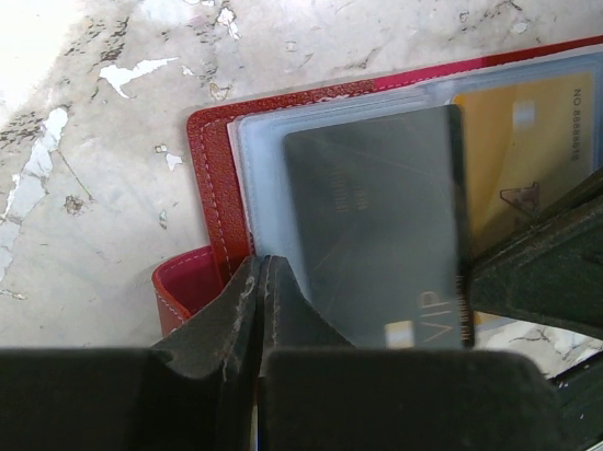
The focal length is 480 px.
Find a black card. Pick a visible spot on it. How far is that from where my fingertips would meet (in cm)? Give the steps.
Where the fingertips would meet: pixel (266, 267), depth ≈ 14.9 cm
Black card: pixel (373, 168), depth ≈ 15.1 cm
Forward = object depth − fingertip depth = 15.1 − 14.9 = 0.2 cm
Right of the fingertips ≈ 3.4 cm
Down from the fingertips ≈ -3.1 cm
Straight-line distance = √(forward² + right² + down²) = √(0.2² + 3.4² + (-3.1)²) = 4.6 cm
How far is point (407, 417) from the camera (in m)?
0.031
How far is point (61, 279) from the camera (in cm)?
14.0
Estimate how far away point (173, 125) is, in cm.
13.8
